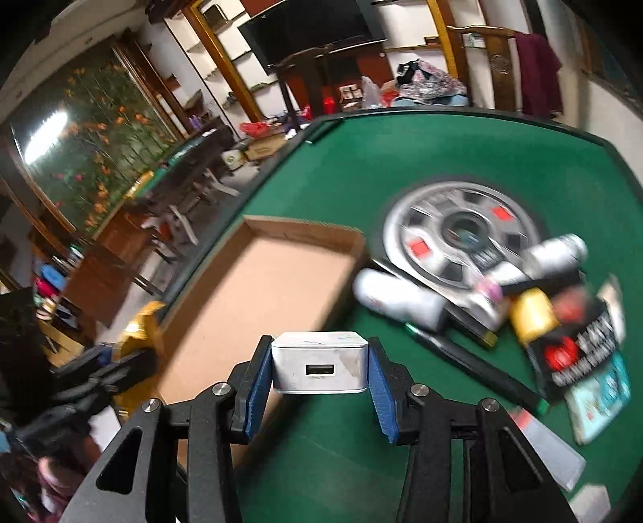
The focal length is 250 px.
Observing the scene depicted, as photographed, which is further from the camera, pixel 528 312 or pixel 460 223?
pixel 460 223

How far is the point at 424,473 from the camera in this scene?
43mm

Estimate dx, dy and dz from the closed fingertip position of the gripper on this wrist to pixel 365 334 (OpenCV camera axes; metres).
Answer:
(0.042, 0.015, 0.091)

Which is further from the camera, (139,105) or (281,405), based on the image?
(139,105)

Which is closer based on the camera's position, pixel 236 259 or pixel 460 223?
pixel 460 223

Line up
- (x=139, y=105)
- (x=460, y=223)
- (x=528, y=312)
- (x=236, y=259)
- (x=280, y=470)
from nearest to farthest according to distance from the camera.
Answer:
(x=528, y=312)
(x=280, y=470)
(x=460, y=223)
(x=236, y=259)
(x=139, y=105)

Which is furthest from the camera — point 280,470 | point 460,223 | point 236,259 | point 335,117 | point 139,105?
point 139,105

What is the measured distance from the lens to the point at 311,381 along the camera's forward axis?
0.105 metres

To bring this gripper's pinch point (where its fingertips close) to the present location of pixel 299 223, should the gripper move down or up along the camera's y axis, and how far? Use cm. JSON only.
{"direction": "up", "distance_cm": 10.0}

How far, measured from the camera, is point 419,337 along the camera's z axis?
19.3cm

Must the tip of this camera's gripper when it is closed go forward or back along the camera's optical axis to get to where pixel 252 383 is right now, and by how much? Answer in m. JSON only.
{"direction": "back", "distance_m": 0.048}

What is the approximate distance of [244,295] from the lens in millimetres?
305

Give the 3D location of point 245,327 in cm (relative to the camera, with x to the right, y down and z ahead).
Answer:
(-8.4, 5.8, 27.4)

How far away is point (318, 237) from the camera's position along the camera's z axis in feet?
0.953

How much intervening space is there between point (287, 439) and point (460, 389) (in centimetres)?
15.4

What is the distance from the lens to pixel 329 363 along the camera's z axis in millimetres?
105

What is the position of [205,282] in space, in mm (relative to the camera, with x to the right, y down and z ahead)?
(-164, 7, 335)

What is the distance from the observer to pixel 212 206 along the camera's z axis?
2.407 metres

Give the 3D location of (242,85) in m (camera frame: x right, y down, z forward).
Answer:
(-0.854, -2.180, 2.079)

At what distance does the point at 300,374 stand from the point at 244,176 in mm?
2850

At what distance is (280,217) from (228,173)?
2932 millimetres

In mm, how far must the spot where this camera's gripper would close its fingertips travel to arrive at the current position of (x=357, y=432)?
103

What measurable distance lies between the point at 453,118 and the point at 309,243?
0.444 meters

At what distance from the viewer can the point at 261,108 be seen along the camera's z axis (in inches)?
93.37

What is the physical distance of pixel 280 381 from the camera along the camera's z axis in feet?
0.343

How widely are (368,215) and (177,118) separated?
3.543 m

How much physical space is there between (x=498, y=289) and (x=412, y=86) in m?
1.832
